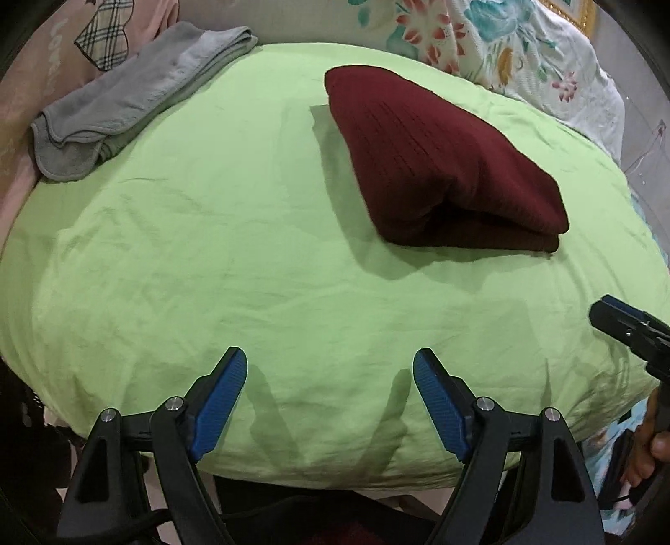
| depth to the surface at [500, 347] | 0.14 m |
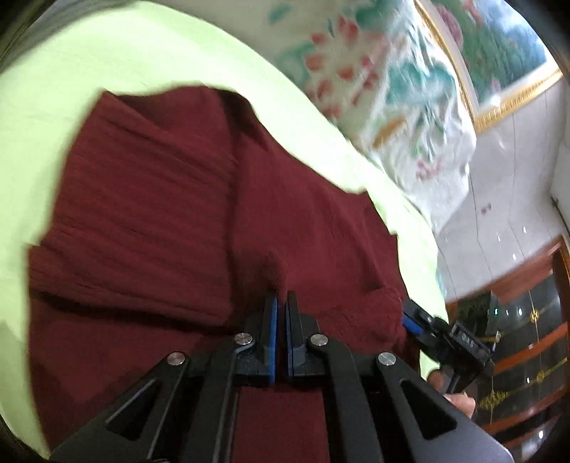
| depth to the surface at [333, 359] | 0.07 m |
